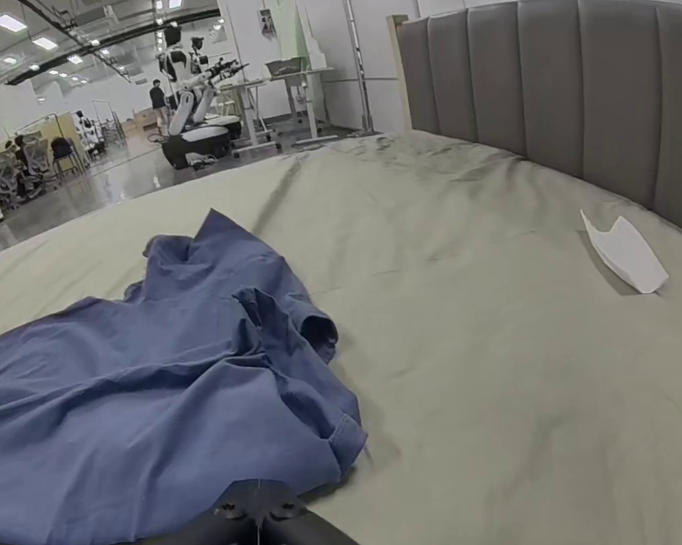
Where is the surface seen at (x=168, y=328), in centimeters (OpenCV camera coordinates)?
(-16.9, 5.3, 33.9)

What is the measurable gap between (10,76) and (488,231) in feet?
28.693

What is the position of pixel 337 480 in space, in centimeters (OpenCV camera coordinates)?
(0.2, 11.7, 19.3)

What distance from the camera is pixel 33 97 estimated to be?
5339 mm

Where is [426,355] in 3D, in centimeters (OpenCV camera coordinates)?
(6.9, 6.3, 28.8)

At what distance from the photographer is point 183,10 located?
6.032 metres

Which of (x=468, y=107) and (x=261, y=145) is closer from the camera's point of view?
(x=468, y=107)

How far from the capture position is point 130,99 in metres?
6.170

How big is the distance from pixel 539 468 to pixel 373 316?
0.628 feet

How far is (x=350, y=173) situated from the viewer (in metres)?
0.760

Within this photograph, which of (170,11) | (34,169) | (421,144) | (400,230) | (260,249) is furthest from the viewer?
(170,11)

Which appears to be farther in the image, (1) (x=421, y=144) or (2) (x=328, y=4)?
(2) (x=328, y=4)

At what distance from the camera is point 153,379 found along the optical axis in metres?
0.250

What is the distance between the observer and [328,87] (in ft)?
13.013

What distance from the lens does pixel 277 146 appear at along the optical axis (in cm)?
376.6

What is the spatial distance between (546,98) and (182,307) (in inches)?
30.09

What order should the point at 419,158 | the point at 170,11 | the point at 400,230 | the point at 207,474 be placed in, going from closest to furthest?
1. the point at 207,474
2. the point at 400,230
3. the point at 419,158
4. the point at 170,11

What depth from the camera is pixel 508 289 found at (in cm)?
35.7

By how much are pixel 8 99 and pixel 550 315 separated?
866.3 centimetres

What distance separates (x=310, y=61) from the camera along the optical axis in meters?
3.333

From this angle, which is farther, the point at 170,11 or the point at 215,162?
the point at 170,11

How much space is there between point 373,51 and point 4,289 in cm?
321.5

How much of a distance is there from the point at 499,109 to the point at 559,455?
80.0 cm
